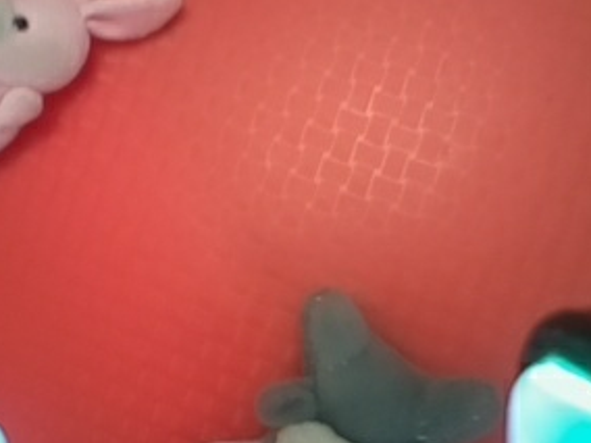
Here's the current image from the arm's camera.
the spot at <109, 358> z-depth: 219 millimetres
range the spot at <508, 144> to the spot at <494, 273>: 39 millimetres
the spot at <494, 273> camera distance: 209 millimetres
the spot at <315, 42> depth estimate: 214 millimetres
the spot at <585, 152> depth estimate: 207 millimetres
